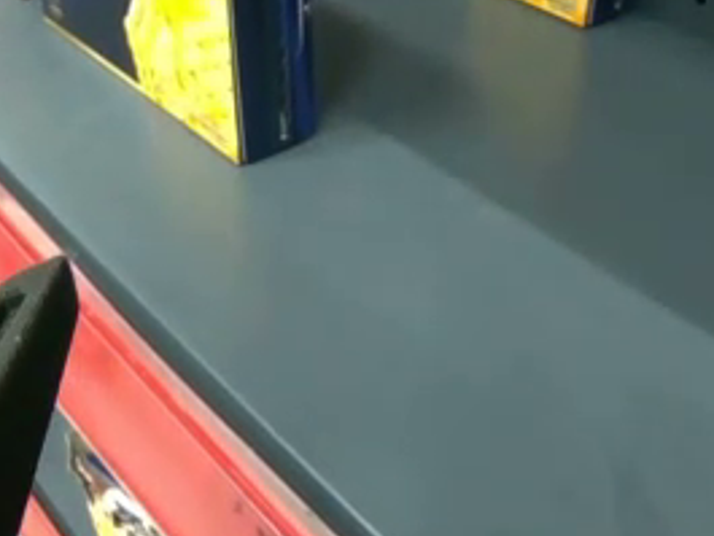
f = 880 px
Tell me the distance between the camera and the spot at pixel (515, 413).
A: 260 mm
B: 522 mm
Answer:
A: 260 mm
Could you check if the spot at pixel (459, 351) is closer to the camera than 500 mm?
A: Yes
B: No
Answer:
A: Yes
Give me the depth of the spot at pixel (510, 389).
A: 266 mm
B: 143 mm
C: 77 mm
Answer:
A: 266 mm
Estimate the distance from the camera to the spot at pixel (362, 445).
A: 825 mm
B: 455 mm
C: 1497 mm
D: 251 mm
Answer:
D: 251 mm
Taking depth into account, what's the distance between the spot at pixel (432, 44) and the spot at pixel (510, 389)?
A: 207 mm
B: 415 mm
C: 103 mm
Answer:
A: 207 mm
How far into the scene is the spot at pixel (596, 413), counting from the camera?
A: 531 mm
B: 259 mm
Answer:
B: 259 mm
